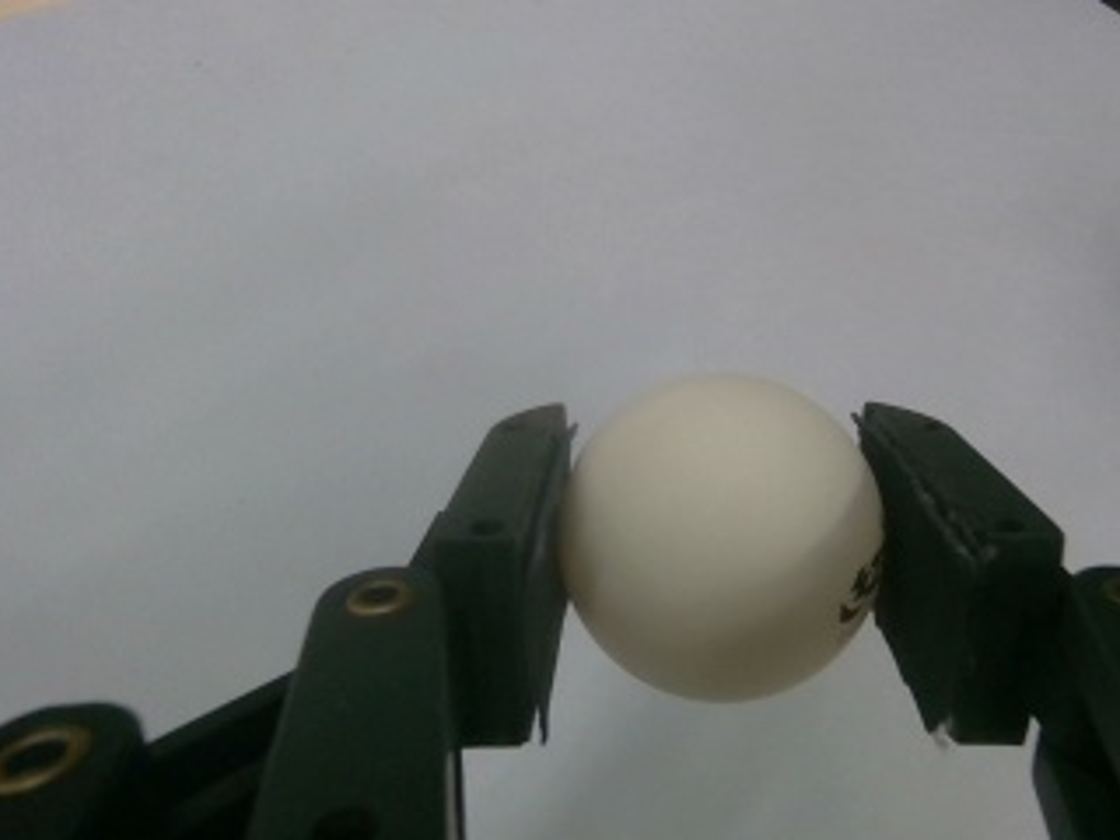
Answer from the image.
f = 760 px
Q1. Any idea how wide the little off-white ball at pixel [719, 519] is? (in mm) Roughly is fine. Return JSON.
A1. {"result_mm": 33}

